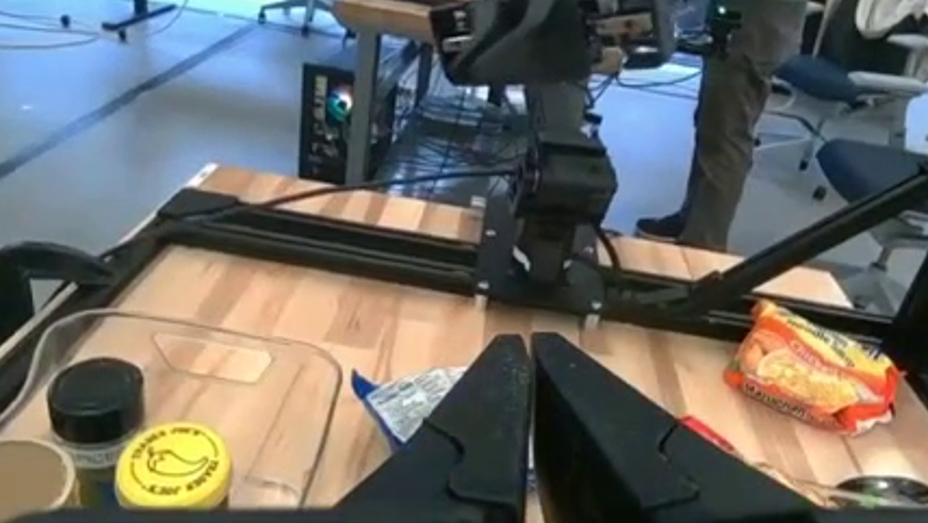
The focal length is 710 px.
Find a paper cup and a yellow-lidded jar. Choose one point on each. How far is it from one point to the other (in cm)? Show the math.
Paper cup: pixel (5, 478), depth ≈ 29.3 cm
Yellow-lidded jar: pixel (174, 461), depth ≈ 31.4 cm
Offset across the image ≈ 6.3 cm
Depth offset = 31.4 − 29.3 = 2.1 cm
Total distance = √(offset across the image² + depth offset²) = √(6.3² + 2.1²) = 6.6 cm
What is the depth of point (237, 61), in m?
3.94
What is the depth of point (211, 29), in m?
4.41
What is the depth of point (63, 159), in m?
2.64
